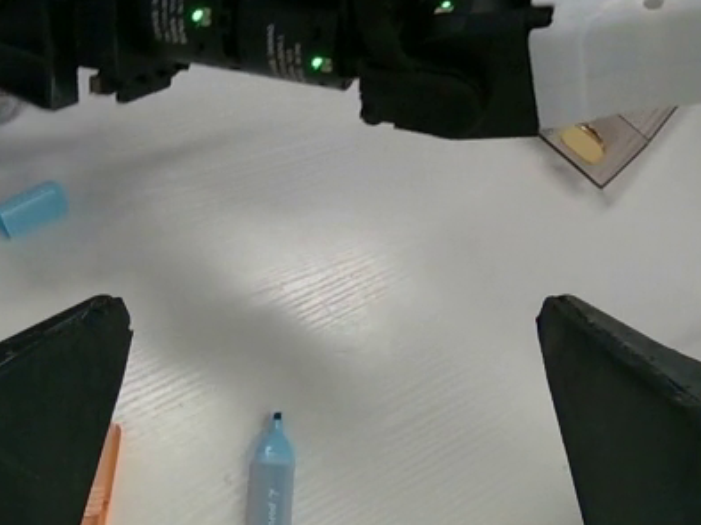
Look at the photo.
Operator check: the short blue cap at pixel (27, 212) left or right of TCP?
Left

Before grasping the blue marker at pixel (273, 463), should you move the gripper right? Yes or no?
No

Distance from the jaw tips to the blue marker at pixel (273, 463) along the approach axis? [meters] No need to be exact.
~0.06 m

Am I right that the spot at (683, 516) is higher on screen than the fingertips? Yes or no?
No

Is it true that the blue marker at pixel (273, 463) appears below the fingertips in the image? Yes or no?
Yes

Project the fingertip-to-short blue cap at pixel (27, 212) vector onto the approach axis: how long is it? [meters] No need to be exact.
~0.18 m

